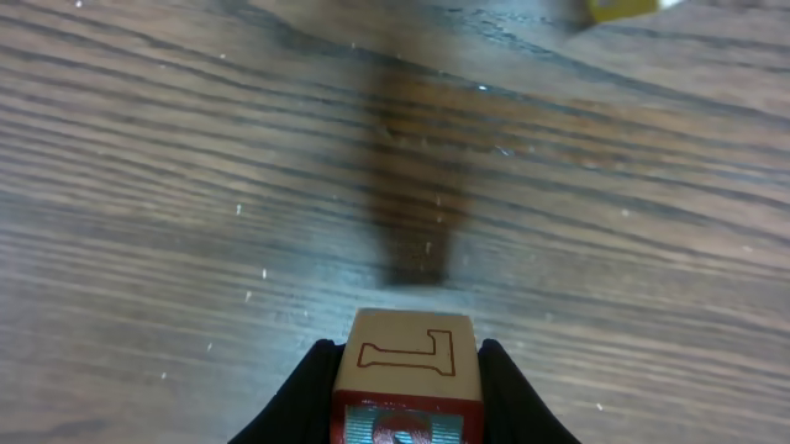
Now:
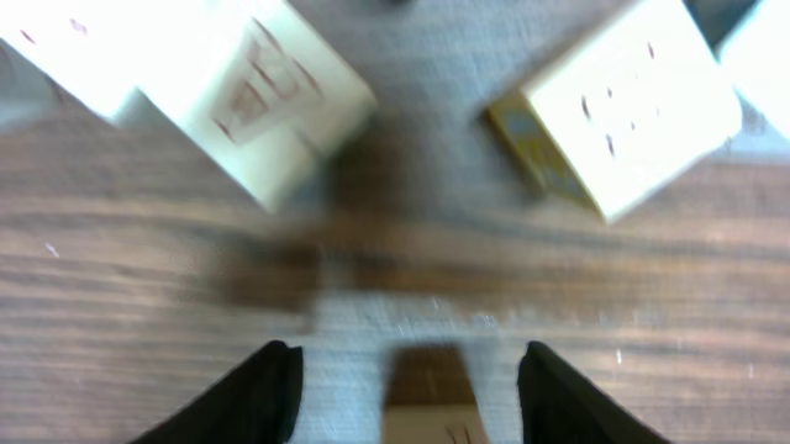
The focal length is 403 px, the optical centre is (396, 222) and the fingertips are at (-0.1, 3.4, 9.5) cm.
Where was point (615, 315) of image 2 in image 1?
[632, 168]
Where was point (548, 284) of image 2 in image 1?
[573, 124]
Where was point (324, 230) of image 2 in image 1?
[358, 27]
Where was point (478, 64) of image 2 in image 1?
out of view
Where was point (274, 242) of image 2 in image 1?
[306, 32]
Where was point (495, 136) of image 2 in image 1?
out of view
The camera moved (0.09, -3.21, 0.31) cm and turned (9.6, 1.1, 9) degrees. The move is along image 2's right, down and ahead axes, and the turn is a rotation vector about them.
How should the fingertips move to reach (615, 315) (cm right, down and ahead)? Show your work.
Same point in image 1: (632, 168)
Lens distortion: small
Corrected for the turn = (632, 168) rotated by (-9.6, -1.1, -9) degrees = (612, 201)
Disparity in y = 201 - 315 = -114 px
Pixels from centre = 201 - 222 = -21 px
Depth = (focal length * move down - pixels from centre * move ahead) / disparity = (403 * (-3.21) - (-21) * 0.31) / (-114) = (-1293.63 - (-6.51)) / (-114) = -1287.12 / (-114) = 11.3 cm
Right of the camera = (x - centre x) * depth / focal length = (615 - 396) * 11.3 / 403 = 6.1 cm
Down from the camera = (y - centre y) * depth / focal length = (315 - 222) * 11.3 / 403 = 2.6 cm
From the fingertips = (right, down, depth) - fingertips = (6.1, 2.6, 11.3) - (-0.1, 3.4, 9.5) = (6.2, -0.8, 1.8) cm
Between the fingers? no
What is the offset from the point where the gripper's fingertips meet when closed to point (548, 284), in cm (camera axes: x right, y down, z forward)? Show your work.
Same point in image 1: (573, 124)
Lens distortion: small
Corrected for the turn = (573, 124) rotated by (-9.6, -1.1, -9) degrees = (547, 169)
Disparity in y = 169 - 284 = -115 px
Pixels from centre = 169 - 222 = -53 px
Depth = (focal length * move down - pixels from centre * move ahead) / disparity = (403 * (-3.21) - (-53) * 0.31) / (-115) = (-1293.63 - (-16.43)) / (-115) = -1277.2 / (-115) = 11.1 cm
Right of the camera = (x - centre x) * depth / focal length = (548 - 396) * 11.1 / 403 = 4.2 cm
Down from the camera = (y - centre y) * depth / focal length = (284 - 222) * 11.1 / 403 = 1.7 cm
From the fingertips = (right, down, depth) - fingertips = (4.2, 1.7, 11.1) - (-0.1, 3.4, 9.5) = (4.3, -1.7, 1.6) cm
Between the fingers? no
